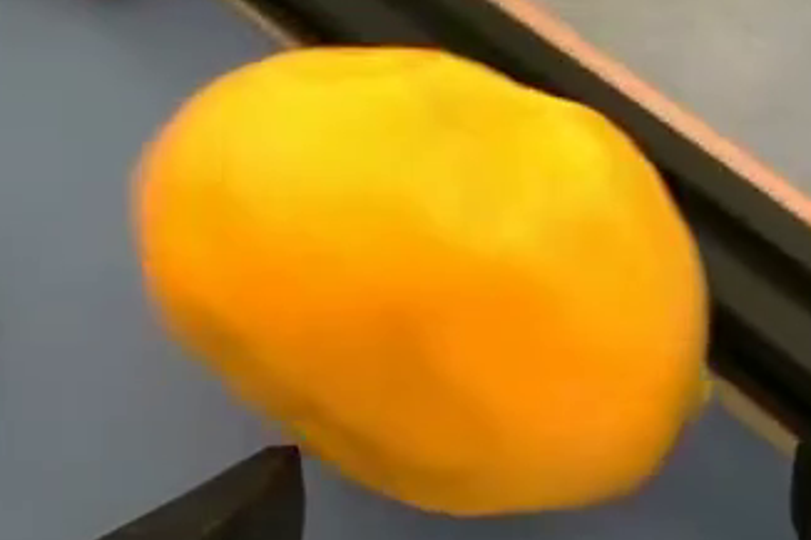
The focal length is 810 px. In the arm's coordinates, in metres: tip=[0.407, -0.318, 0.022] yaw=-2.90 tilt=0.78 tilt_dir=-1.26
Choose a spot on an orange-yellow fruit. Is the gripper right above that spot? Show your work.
Orange-yellow fruit: at (421, 277)
Where the gripper would land: (537, 486)
Gap right in the image ≈ -0.012 m
Gap up in the image ≈ 0.012 m
Image right, in the arm's axes = (cos(yaw), sin(yaw)) = (cos(-2.90), sin(-2.90)) = (-0.971, -0.239)
Image up, in the arm's axes = (-sin(yaw), cos(yaw)) = (0.239, -0.971)
Move = gap right × image right + gap up × image up = -0.012 × (-0.971, -0.239) + 0.012 × (0.239, -0.971) = (0.015, -0.009) m
New position = tip + move = (0.407, -0.318) + (0.015, -0.009) = (0.422, -0.327) m
Length of the move = √(0.015² + (-0.009)²) = 0.017 m
Lined up (within 0.02 m)? 0.017 < 0.02, so yes
